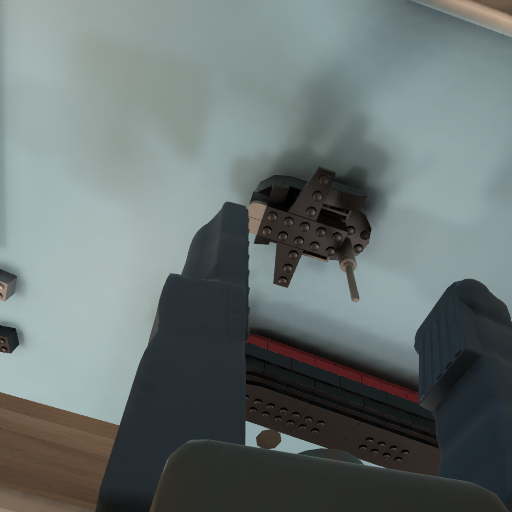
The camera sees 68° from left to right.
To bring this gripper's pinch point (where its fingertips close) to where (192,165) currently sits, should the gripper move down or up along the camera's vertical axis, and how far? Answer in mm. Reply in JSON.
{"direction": "up", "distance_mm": 42}

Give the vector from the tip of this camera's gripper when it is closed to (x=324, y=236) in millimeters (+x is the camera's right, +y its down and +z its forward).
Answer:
(39, -4, 29)

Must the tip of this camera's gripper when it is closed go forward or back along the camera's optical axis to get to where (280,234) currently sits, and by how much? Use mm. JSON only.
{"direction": "forward", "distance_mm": 29}

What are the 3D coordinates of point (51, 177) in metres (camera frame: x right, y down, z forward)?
(-0.113, -0.043, 0.210)

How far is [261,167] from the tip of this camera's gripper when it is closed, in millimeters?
61

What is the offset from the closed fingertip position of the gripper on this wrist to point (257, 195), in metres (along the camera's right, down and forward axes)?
(0.007, -0.024, 0.032)

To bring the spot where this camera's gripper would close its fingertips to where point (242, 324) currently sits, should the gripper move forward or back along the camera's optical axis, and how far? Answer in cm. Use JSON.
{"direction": "back", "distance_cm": 6.6}

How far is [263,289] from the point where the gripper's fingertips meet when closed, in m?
0.087

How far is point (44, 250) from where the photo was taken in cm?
23.5

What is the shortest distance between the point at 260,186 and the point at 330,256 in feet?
0.162

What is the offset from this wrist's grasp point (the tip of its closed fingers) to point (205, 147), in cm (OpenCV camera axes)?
(-1.9, -5.0, 4.3)

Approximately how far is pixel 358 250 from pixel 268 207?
0.054m

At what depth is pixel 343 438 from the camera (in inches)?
9.09

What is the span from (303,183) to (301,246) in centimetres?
3.3

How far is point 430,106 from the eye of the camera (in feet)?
0.571

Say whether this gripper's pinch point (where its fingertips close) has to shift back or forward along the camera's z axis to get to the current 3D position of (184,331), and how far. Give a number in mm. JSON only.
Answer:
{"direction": "back", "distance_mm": 71}

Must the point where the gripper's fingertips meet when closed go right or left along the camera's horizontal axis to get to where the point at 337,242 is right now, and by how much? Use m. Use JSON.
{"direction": "right", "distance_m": 0.045}

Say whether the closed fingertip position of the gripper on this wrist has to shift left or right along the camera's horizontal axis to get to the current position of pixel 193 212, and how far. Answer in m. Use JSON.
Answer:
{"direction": "left", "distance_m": 0.028}

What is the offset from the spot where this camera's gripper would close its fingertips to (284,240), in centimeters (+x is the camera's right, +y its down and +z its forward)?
(2.0, -0.2, 3.1)

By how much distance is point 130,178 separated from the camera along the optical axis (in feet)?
0.676
